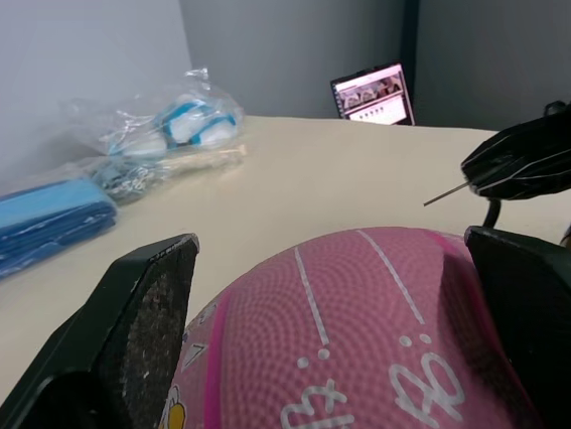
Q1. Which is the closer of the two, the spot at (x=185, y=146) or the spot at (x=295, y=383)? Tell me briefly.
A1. The spot at (x=295, y=383) is closest.

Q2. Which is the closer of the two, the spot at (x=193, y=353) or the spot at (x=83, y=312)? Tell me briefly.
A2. The spot at (x=83, y=312) is closest.

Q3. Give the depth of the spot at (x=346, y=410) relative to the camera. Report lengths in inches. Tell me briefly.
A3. Around 2.7 inches.

